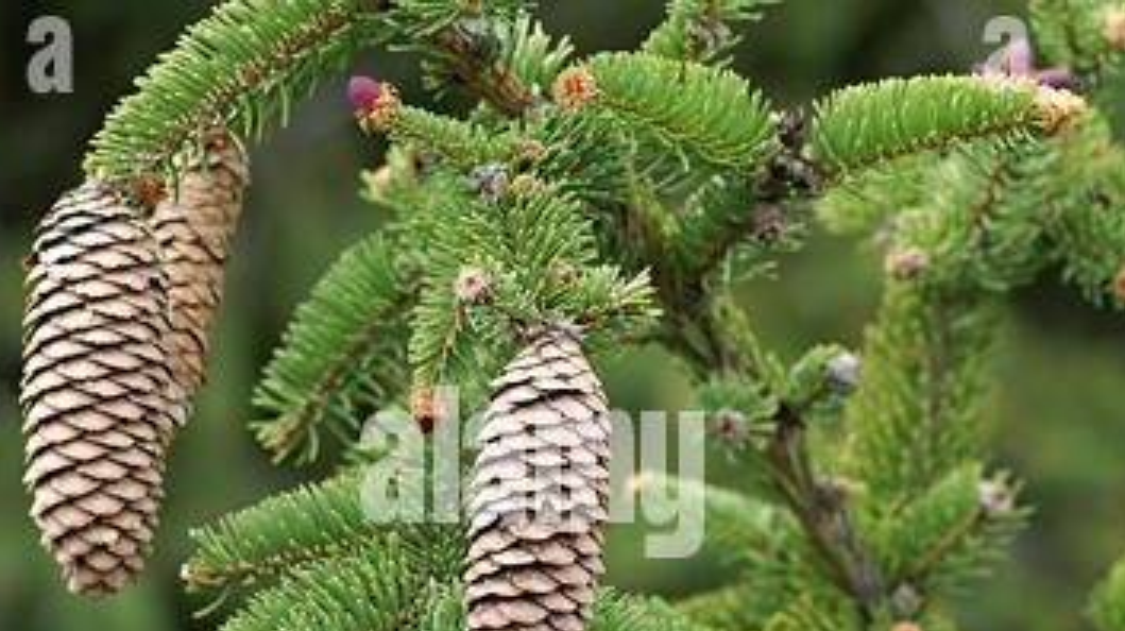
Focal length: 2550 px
The z-distance from the camera to the hanging pine cone seen at <97, 387> is 26.4 inches.
The spruce tree branch seen at <925, 145> sits 27.0 inches from the camera.
The estimated depth of the spot at pixel <913, 132> from the camera is 26.9 inches.
The camera sees the spot at pixel <941, 202> at a depth of 33.4 inches.
The spruce tree branch seen at <925, 145> lies at a distance from the hanging pine cone seen at <97, 387> of about 9.1 inches.
In camera coordinates, the spot at pixel <674, 275> has a depth of 29.5 inches.
